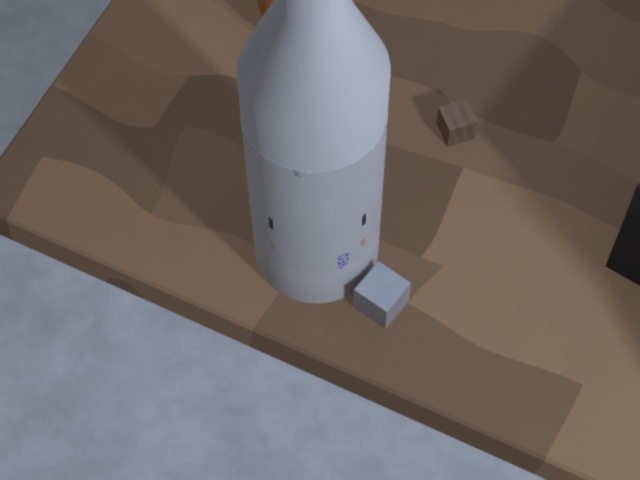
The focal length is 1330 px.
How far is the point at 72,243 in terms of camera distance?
0.821 meters

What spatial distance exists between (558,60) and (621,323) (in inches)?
7.63

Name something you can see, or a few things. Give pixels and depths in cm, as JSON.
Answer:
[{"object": "cube", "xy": [381, 295], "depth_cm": 77.6}]

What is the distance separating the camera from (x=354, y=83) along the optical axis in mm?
628

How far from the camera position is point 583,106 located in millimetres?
867

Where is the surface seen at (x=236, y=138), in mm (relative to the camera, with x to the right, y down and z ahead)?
(-54, -65, 857)

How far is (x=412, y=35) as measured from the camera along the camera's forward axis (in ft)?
2.939

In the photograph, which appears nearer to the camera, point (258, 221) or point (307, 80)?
point (307, 80)

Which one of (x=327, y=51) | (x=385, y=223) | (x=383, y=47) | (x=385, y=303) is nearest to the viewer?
(x=327, y=51)

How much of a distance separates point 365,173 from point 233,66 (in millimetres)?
226

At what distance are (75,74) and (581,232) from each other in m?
0.345

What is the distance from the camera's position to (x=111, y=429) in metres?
1.675

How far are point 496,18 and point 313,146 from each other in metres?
0.302

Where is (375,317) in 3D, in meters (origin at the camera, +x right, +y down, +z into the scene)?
(0.033, 0.046, 0.788)

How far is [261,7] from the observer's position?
0.865 m

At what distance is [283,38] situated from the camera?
2.004ft

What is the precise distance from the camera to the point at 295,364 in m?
0.807

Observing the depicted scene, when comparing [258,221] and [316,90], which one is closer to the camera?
[316,90]
